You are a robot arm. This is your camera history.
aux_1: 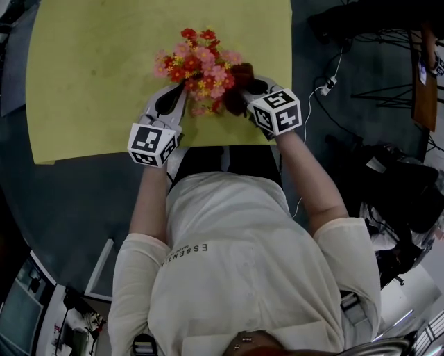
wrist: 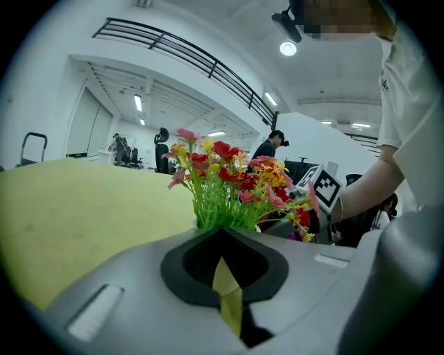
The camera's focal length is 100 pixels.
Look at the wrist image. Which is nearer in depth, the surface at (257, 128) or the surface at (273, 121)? surface at (257, 128)
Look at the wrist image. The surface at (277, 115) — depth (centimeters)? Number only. 384
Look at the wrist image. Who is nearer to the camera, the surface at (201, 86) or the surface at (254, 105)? surface at (201, 86)
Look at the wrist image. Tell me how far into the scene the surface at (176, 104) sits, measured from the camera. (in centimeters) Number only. 292
